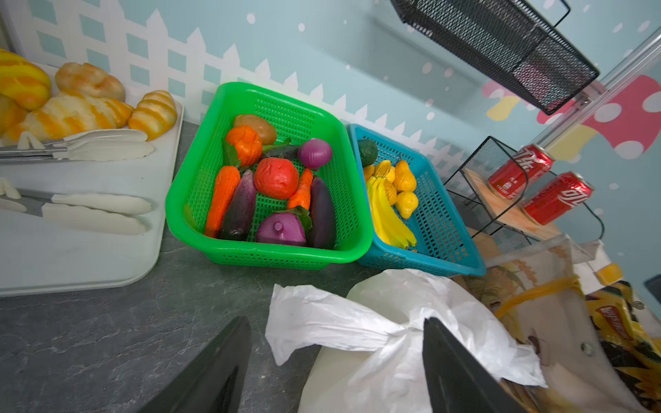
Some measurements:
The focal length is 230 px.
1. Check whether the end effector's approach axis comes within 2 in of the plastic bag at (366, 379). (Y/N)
N
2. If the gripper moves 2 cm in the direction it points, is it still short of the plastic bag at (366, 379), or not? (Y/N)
Y
